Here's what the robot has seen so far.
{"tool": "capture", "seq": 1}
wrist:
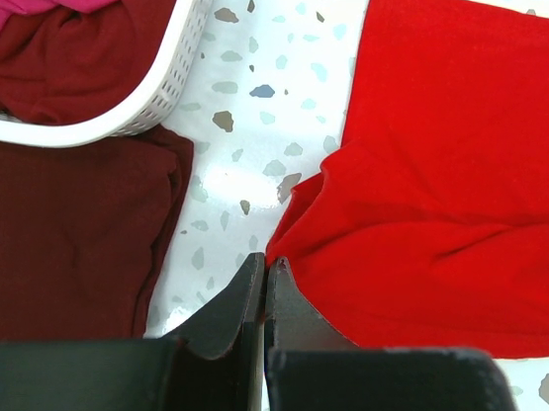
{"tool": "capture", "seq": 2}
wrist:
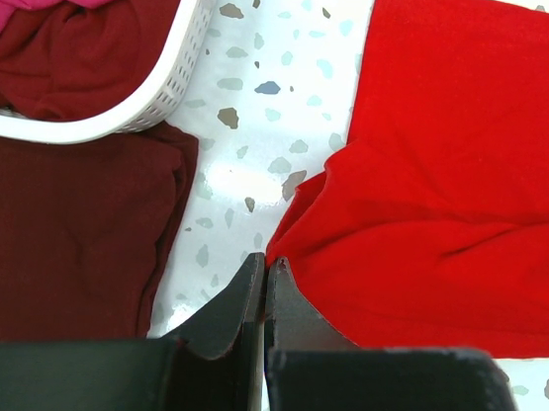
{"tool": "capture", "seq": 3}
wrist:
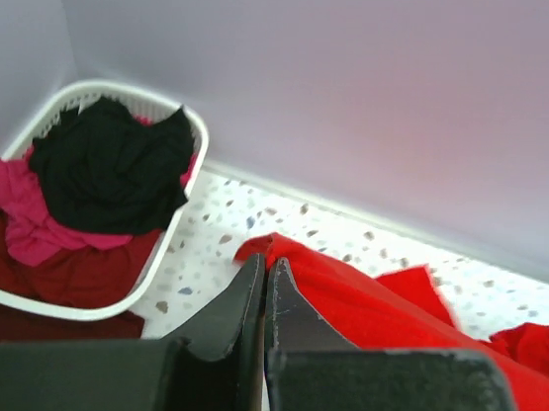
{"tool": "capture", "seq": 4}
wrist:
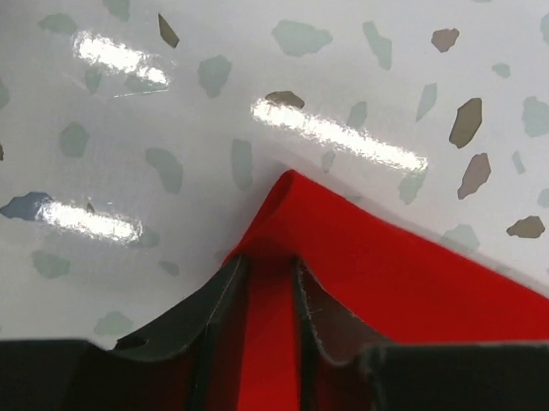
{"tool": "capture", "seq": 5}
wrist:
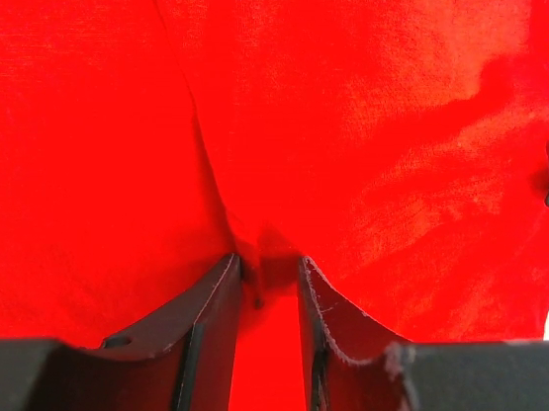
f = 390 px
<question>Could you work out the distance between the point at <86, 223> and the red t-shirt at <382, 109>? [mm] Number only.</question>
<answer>116</answer>
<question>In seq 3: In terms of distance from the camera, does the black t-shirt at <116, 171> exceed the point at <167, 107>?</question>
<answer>No</answer>
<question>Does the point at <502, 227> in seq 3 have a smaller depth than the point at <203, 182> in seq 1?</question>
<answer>No</answer>
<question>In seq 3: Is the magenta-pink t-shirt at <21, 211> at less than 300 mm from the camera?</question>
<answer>No</answer>
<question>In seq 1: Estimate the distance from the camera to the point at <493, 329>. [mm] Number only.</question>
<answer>268</answer>
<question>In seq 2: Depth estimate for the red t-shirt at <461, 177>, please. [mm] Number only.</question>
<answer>282</answer>
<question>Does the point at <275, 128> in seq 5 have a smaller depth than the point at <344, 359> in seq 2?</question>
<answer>No</answer>
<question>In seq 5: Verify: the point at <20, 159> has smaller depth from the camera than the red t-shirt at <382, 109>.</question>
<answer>Yes</answer>
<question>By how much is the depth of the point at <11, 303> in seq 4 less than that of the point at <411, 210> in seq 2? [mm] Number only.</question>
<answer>136</answer>
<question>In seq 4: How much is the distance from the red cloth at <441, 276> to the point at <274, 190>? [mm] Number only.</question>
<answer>82</answer>
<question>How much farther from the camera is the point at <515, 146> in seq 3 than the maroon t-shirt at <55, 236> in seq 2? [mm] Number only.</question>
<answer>232</answer>
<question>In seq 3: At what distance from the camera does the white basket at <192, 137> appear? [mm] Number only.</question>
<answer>616</answer>
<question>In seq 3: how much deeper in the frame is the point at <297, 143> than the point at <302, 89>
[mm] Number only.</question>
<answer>91</answer>
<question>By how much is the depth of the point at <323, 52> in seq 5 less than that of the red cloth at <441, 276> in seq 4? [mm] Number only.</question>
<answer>22</answer>
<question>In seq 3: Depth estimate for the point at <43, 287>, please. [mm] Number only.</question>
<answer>484</answer>
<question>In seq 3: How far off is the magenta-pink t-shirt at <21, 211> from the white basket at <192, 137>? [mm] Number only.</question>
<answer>253</answer>
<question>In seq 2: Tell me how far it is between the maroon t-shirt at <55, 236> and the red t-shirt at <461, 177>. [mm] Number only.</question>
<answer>306</answer>
